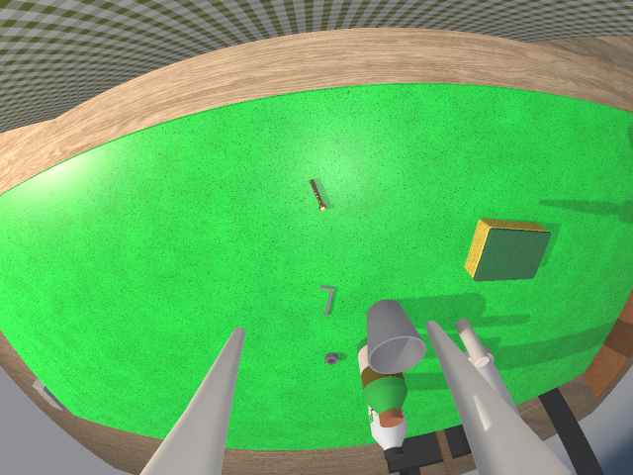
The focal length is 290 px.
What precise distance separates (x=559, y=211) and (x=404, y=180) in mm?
268

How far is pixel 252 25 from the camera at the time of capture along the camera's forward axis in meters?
0.555

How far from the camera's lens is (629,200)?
0.307 m

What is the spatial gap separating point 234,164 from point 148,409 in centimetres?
65.9

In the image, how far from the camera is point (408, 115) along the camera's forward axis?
0.883ft

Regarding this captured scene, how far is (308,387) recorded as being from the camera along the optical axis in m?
0.469

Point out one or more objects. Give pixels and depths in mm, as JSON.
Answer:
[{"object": "sponge", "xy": [506, 250], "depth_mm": 306}, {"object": "bottle", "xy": [382, 390], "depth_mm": 322}, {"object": "hex key", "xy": [329, 298], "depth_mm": 368}, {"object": "bolt", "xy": [317, 196], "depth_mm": 303}, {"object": "cylinder", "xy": [472, 342], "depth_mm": 354}, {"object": "cup", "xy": [390, 328], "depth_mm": 318}]

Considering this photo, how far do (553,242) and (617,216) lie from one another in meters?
0.200

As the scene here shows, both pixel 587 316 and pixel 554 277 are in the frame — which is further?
pixel 587 316

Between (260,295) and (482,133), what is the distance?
34.2cm

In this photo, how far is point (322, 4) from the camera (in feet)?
1.561

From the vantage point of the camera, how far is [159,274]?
0.354 metres

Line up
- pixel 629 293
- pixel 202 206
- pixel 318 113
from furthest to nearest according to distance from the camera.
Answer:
pixel 629 293
pixel 202 206
pixel 318 113

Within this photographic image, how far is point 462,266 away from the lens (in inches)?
14.02

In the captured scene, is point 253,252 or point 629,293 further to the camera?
point 629,293

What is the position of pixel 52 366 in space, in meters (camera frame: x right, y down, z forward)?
(-0.743, 0.364, 0.502)

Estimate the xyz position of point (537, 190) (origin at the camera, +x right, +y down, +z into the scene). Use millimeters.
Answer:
(301, -64, 305)

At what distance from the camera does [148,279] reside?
0.358 meters
